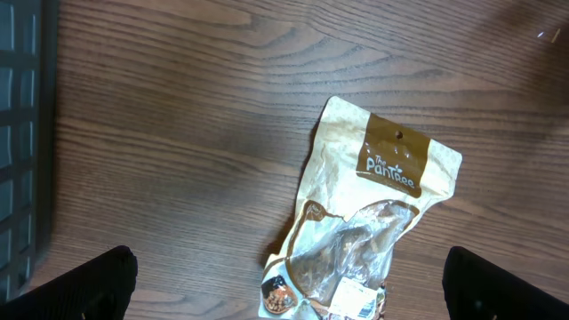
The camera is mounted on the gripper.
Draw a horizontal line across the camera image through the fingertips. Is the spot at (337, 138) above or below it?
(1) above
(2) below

1

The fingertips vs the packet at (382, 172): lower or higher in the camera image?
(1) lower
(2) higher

1

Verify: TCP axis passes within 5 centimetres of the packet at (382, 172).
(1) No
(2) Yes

1

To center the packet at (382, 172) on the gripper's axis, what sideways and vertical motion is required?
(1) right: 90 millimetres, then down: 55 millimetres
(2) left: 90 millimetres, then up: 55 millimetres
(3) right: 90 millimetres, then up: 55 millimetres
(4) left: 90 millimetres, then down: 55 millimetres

1

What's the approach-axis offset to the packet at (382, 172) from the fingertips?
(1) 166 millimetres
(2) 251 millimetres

1

